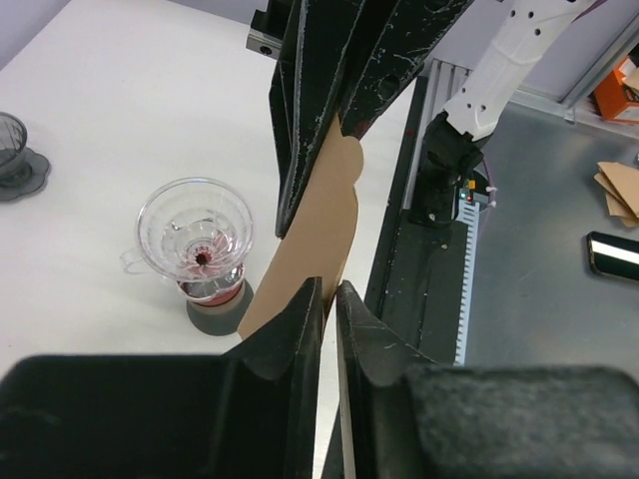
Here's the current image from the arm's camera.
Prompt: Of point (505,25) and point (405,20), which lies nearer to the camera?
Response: Point (405,20)

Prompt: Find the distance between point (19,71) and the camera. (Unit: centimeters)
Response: 67.1 cm

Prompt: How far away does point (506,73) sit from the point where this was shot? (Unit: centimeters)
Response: 46.0 cm

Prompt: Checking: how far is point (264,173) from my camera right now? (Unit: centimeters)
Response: 64.4 cm

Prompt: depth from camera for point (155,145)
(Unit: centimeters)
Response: 64.0 cm

